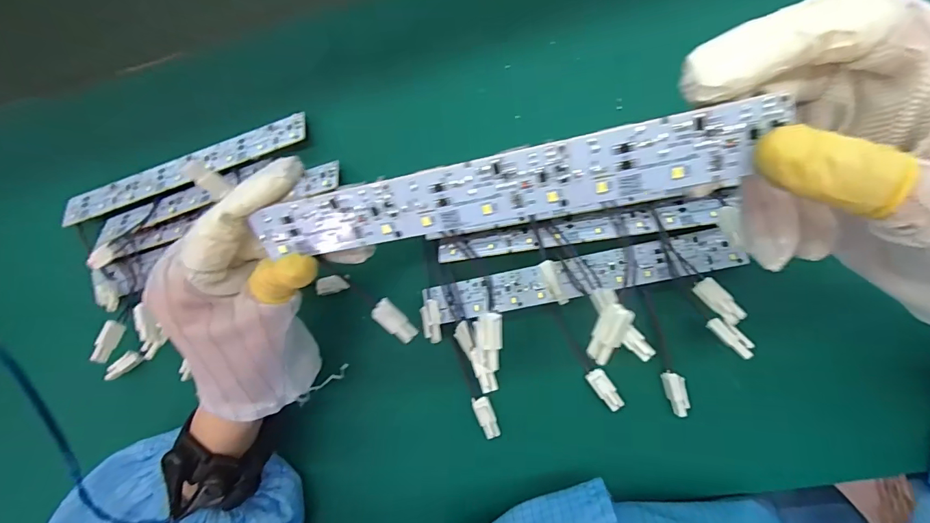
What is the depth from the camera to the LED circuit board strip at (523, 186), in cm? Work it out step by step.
Edges: (255, 235), (792, 121)
Actual size across the line of sight ≈ 19.8 cm
Size in pixels = √((792 − 255)² + (235 − 121)²) = 549 px
Focal length ≈ 450 px
Depth = focal length × actual size / size in pixels = 450 × 19.8 / 549 = 16.2 cm
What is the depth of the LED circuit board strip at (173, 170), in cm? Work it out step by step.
Edges: (62, 216), (306, 125)
Actual size across the line of sight ≈ 18.5 cm
Size in pixels = √((306 − 62)² + (216 − 125)²) = 260 px
Depth = focal length × actual size / size in pixels = 450 × 18.5 / 260 = 32.0 cm
